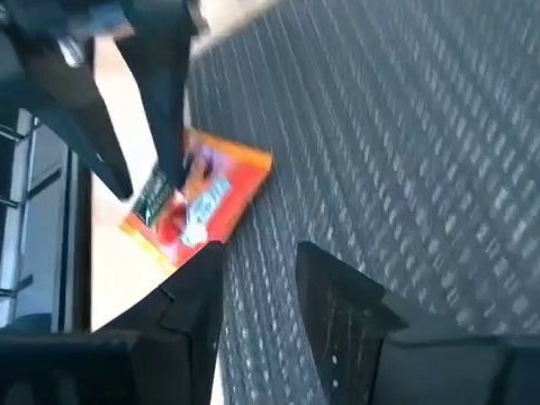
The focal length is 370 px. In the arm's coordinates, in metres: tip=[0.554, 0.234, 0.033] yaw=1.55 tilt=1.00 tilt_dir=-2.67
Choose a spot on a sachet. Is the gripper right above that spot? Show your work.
Sachet: at (203, 203)
Going straight down, the gripper lands at: (307, 285)
Offset right in the picture ≈ -0.045 m
Offset up in the picture ≈ 0.044 m
Picture right, in the arm's axes = (cos(yaw), sin(yaw)) = (cos(1.55), sin(1.55)) = (0.021, 1.000)
Picture up, in the arm's axes = (-sin(yaw), cos(yaw)) = (-1.000, 0.021)
Move = offset right × picture right + offset up × picture up = -0.045 × (0.021, 1.000) + 0.044 × (-1.000, 0.021) = (-0.045, -0.044) m
Target = tip + move = (0.554, 0.234) + (-0.045, -0.044) = (0.509, 0.190) m
Distance to move = √((-0.045)² + (-0.044)²) = 0.063 m
Lined up (within 0.02 m)? 0.063 ≥ 0.02, so no
